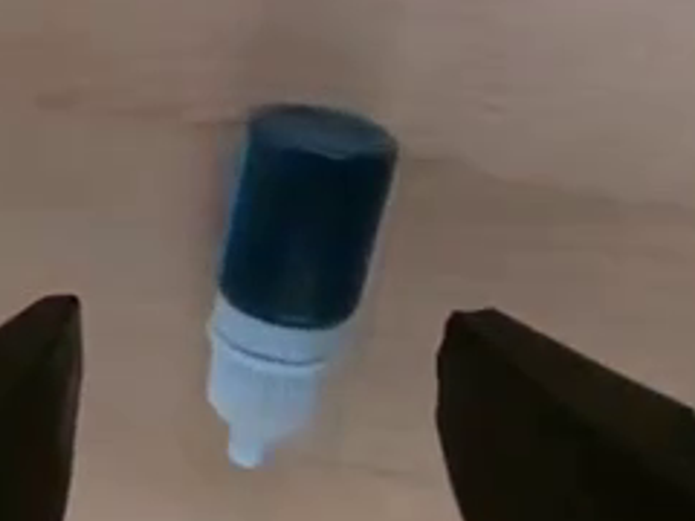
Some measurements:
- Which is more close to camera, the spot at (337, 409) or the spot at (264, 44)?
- The spot at (264, 44)
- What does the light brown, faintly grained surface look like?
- A wooden surface
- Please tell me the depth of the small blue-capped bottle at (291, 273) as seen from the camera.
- About 12.0 cm
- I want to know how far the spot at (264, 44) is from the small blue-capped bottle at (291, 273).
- About 3.0 cm
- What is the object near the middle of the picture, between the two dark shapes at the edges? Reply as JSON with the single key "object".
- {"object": "small dropper bottle"}
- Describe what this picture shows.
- A small bottle with a dark blue body and a pale, pointed cap lies on a light brown surface that looks like wood. Two dark gripper fingers reach in from the lower left and lower right. The picture is somewhat blurry.
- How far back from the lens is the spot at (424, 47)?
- About 12.3 cm
